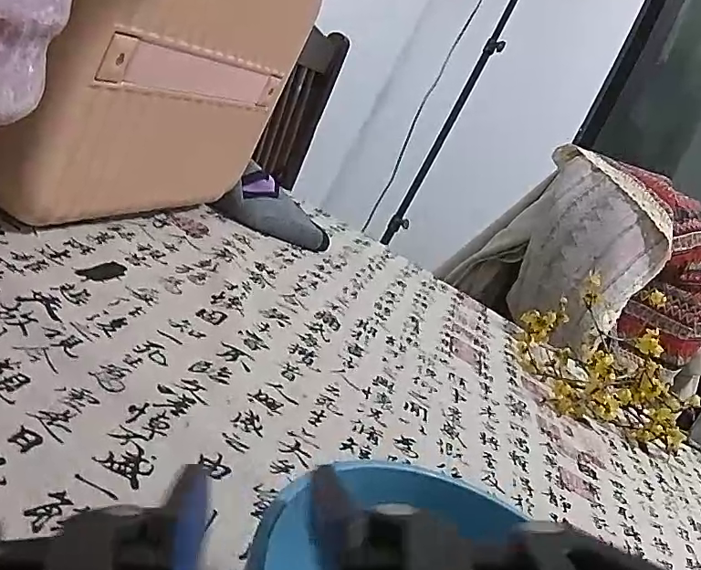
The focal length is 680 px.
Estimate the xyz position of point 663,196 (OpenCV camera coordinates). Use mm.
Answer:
(645, -182, 1292)

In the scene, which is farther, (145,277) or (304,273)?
(304,273)

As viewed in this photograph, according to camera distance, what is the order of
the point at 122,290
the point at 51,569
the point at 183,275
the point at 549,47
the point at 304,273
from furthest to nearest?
the point at 549,47, the point at 304,273, the point at 183,275, the point at 122,290, the point at 51,569

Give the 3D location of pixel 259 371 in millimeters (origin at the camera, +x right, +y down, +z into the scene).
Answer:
(-54, 52, 404)

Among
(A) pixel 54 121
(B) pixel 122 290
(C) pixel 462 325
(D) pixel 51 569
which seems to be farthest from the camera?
(C) pixel 462 325

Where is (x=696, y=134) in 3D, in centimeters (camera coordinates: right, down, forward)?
(122.0, -52.4, 212.8)

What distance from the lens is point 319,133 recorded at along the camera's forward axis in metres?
1.741

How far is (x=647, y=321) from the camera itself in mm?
1291

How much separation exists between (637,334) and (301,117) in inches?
31.49

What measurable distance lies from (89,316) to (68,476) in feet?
0.442

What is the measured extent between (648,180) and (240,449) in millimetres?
1260

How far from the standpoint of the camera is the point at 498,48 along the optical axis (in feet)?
6.130

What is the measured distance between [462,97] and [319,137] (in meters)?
0.465

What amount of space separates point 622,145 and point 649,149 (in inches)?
4.41

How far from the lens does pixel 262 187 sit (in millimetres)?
736

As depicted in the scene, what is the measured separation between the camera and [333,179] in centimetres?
208.8

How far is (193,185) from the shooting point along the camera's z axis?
0.559 metres

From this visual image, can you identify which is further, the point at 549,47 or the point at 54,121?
the point at 549,47

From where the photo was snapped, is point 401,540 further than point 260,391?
No

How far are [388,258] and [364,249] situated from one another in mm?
38

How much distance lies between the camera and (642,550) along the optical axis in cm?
45.7

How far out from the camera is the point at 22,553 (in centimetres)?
8.3

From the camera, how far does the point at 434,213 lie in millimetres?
2083
